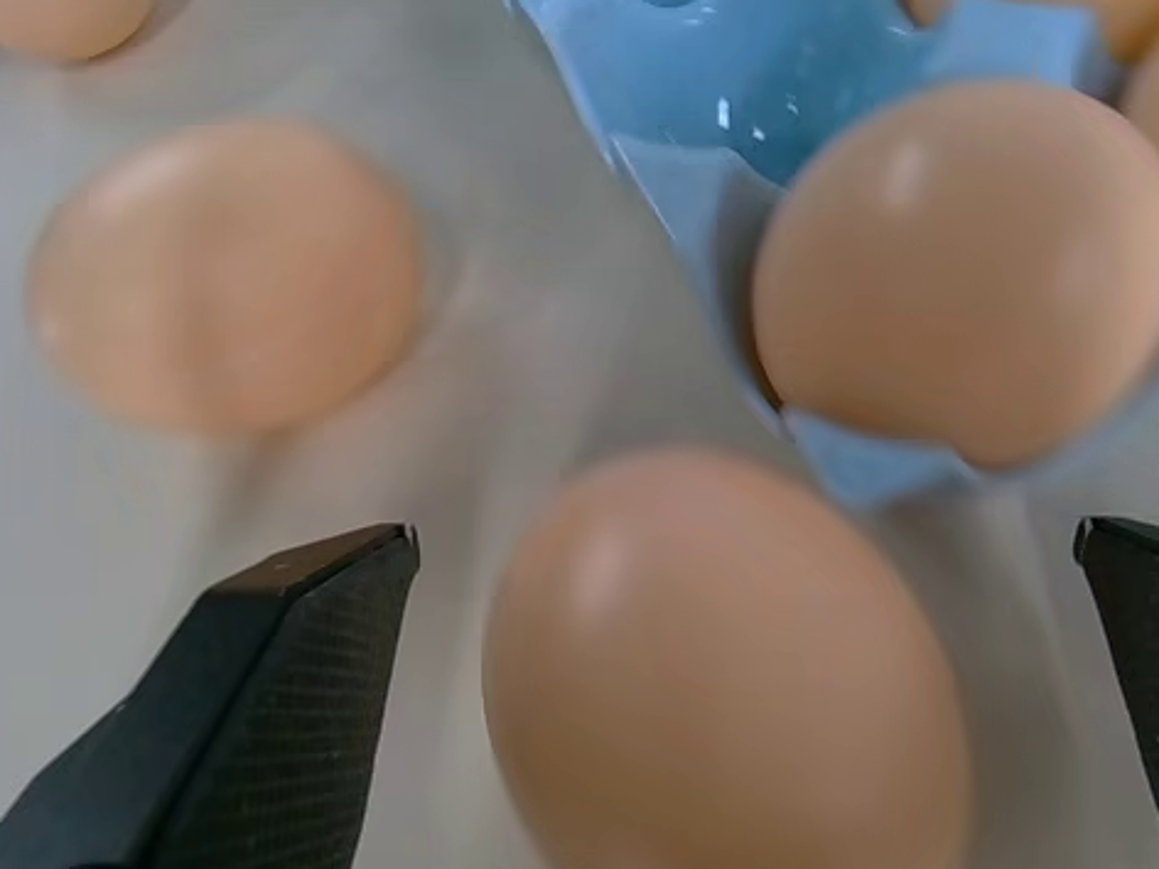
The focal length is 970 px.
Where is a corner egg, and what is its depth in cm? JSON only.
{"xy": [976, 263], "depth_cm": 8.4}
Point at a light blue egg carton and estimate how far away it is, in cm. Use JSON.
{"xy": [725, 25], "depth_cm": 13.6}
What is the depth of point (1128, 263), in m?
0.083
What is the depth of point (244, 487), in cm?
13.4
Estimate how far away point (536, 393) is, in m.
0.134
